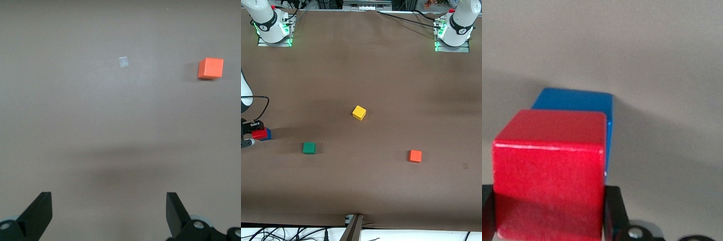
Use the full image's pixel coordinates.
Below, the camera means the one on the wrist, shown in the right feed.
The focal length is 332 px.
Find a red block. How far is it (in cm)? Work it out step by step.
Pixel: (549, 178)
Edge pixels: (493, 175), (603, 179)
Size in pixels = sqrt((603 - 493)^2 + (179 - 175)^2) = 110 px
Real size ≈ 4.9 cm
Distance from the camera = focal length * real size / size in pixels = 332 * 4.9 / 110 = 14.8 cm
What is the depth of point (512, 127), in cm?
16.4
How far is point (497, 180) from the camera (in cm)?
14.8
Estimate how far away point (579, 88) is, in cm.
23.6
